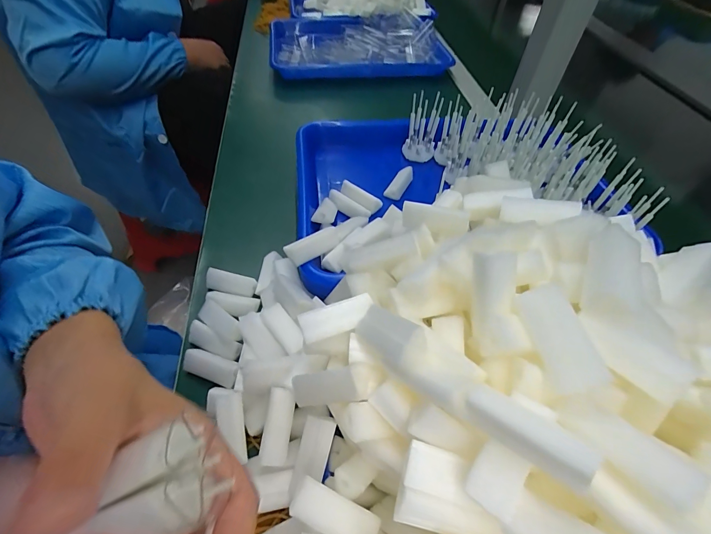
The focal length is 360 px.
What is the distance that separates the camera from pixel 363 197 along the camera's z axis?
367 mm

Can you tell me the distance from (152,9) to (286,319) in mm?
824

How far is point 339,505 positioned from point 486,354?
0.347 feet

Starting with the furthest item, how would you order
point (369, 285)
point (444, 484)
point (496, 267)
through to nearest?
point (369, 285) > point (496, 267) > point (444, 484)

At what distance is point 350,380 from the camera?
0.591 feet

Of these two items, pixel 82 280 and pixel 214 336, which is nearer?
pixel 82 280

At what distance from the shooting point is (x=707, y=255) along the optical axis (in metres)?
0.194

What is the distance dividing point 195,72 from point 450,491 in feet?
3.118

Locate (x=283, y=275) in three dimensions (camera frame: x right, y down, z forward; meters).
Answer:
(-0.060, 0.007, 0.298)

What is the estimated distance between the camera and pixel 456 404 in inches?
5.59

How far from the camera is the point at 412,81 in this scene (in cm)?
63.4

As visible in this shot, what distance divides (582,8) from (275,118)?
1.529 ft

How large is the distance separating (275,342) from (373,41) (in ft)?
2.205

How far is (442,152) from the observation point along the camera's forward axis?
0.436 meters

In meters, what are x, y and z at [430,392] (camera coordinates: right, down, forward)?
(0.032, 0.053, 0.150)

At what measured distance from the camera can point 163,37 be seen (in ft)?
2.474

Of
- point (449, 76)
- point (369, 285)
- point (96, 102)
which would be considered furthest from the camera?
point (96, 102)

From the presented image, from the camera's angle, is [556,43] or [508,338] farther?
[556,43]

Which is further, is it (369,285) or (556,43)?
(556,43)

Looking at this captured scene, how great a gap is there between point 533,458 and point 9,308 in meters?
0.302

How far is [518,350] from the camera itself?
6.30 inches

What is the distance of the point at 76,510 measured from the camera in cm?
11.3

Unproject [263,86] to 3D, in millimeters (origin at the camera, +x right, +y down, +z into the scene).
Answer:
(-168, -331, 652)
